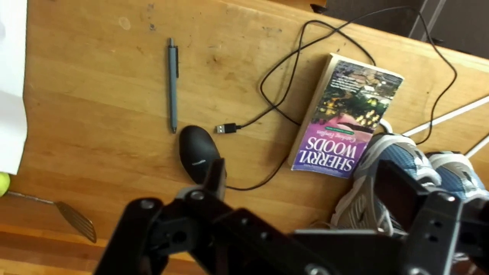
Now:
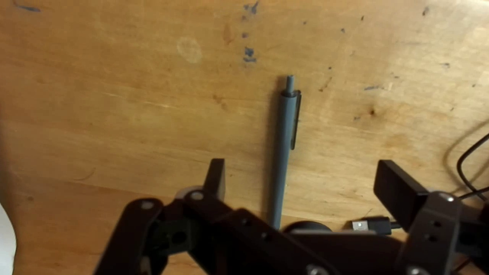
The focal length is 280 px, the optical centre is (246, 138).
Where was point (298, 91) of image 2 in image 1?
[177, 46]
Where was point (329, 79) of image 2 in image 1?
[191, 41]
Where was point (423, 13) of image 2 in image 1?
[226, 12]
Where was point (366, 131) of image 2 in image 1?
[214, 70]
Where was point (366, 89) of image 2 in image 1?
[209, 47]
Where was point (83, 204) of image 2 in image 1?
[68, 108]
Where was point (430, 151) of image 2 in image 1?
[248, 83]
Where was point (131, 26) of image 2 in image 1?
[97, 11]
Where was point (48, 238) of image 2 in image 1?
[45, 131]
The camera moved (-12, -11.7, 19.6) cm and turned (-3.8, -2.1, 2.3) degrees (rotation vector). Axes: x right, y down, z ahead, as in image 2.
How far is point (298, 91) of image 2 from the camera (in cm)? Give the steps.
In image 1: (177, 46)
Lens distortion: small
Corrected for the turn = (177, 46) rotated by (3.8, 2.1, -2.3) degrees = (182, 29)
Disparity in x = 182 - 298 = -116 px
Pixels from centre = 182 - 246 = -64 px
Depth = (focal length · move right - pixels from centre · move ahead) / disparity = (280 · (-12) - (-64) · 19.6) / (-116) = (-3360 - (-1254.4)) / (-116) = -2105.6 / (-116) = 18.2 cm
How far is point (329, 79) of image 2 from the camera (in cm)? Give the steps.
In image 1: (191, 41)
Lens distortion: small
Corrected for the turn = (191, 41) rotated by (3.8, 2.1, -2.3) degrees = (196, 23)
Disparity in x = 196 - 329 = -133 px
Pixels from centre = 196 - 246 = -50 px
Depth = (focal length · move right - pixels from centre · move ahead) / disparity = (280 · (-12) - (-50) · 19.6) / (-133) = (-3360 - (-980)) / (-133) = -2380 / (-133) = 17.9 cm
